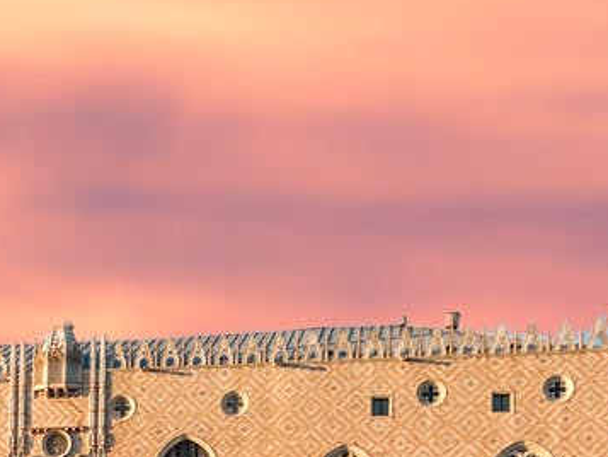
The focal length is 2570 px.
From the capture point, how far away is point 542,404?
72745 mm

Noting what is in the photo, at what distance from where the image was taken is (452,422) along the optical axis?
73.4 metres

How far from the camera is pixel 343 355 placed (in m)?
74.9

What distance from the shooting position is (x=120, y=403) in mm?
76365

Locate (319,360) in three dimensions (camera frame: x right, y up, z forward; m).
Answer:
(0.45, -3.84, 74.94)

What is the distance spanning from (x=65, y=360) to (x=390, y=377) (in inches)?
388

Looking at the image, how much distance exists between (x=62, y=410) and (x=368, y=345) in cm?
946

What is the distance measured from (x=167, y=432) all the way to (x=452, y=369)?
8.67m

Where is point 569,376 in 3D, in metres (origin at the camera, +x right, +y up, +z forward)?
(7.39, -4.13, 72.67)

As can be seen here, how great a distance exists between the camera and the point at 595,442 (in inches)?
2840

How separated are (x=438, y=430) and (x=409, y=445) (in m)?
0.95

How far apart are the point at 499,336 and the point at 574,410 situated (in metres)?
3.12

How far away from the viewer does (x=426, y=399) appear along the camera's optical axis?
7369cm

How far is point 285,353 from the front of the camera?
75.5 meters

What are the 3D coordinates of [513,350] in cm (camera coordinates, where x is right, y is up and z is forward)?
(590, -346, 7349)

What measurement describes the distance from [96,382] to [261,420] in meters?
5.18

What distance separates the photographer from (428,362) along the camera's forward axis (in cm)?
7387

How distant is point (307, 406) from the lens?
74597mm
